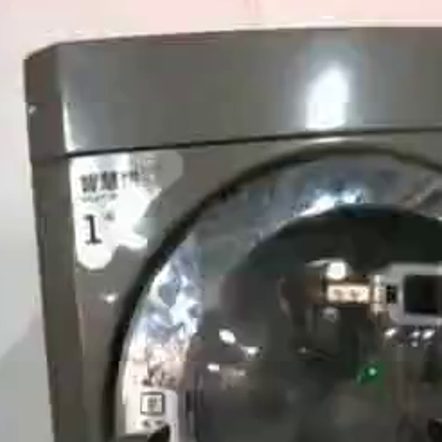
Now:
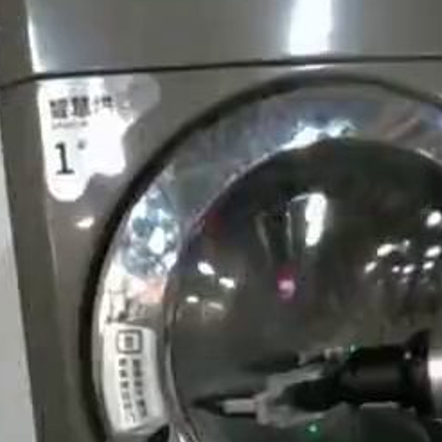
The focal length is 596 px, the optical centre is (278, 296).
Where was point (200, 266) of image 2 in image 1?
[221, 331]
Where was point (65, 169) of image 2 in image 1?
[93, 239]
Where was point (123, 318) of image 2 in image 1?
[146, 382]
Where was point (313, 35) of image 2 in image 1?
[330, 110]
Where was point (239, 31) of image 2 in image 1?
[260, 108]
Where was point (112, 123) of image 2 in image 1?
[138, 196]
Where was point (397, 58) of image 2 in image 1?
[409, 130]
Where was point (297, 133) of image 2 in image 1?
[314, 202]
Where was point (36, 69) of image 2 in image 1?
[69, 147]
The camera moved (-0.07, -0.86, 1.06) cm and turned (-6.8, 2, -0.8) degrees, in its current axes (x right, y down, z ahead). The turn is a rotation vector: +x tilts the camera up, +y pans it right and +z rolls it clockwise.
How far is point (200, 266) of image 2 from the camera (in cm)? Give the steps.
Match in image 1: (221, 331)
Lens distortion: small
With the camera's turn undone = (221, 331) rotated by (6.8, -2, 0.8) degrees = (200, 259)
Shift in y = 259 - 266 = -7 px, too small to triangulate
Depth by eye ≈ 63.9 cm
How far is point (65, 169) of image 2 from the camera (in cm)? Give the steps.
Match in image 1: (93, 239)
Lens distortion: small
With the camera's turn undone = (93, 239) rotated by (6.8, -2, 0.8) degrees = (67, 163)
Shift in y = 163 - 169 = -6 px, too small to triangulate
Depth by eye ≈ 59.6 cm
